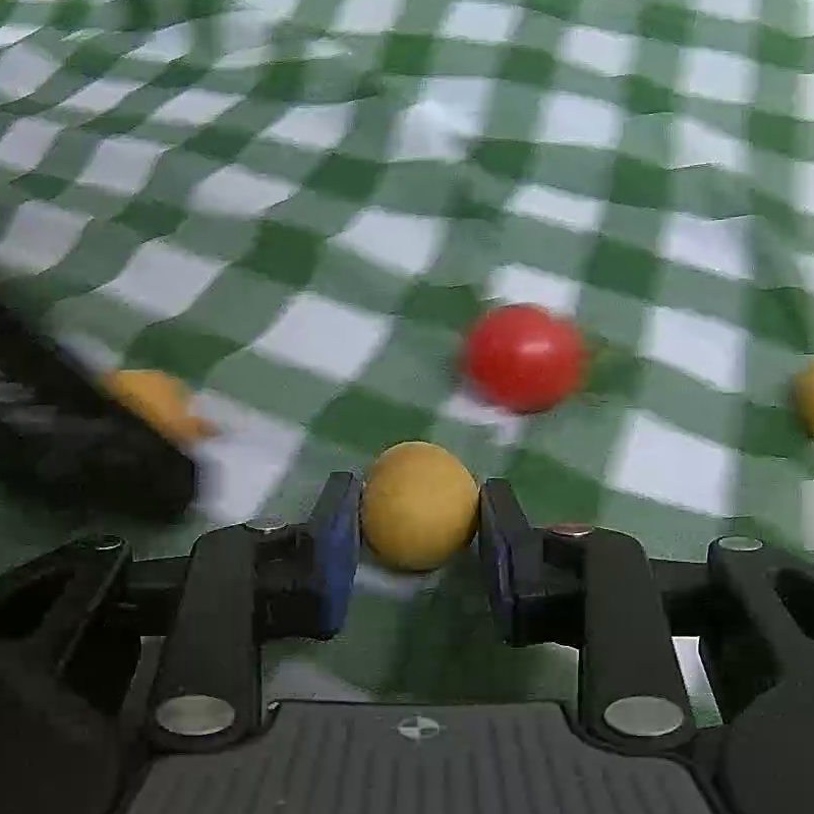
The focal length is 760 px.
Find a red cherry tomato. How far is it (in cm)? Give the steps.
Pixel: (522, 353)
Edge pixels: (464, 358), (585, 358)
Size in the image = 585 - 464 = 121 px
Actual size ~ 3.3 cm
Distance = focal length * actual size / size in the image = 760 * 3.3 / 121 = 20.7 cm
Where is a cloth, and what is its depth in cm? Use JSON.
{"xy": [748, 4], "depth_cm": 35.4}
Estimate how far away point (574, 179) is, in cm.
30.6
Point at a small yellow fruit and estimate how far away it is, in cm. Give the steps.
Pixel: (420, 500)
Edge pixels: (419, 442), (419, 571)
Size in the image = 571 - 442 = 129 px
Actual size ~ 2.5 cm
Distance = focal length * actual size / size in the image = 760 * 2.5 / 129 = 14.7 cm
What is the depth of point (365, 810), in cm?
4.6
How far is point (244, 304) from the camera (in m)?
0.235
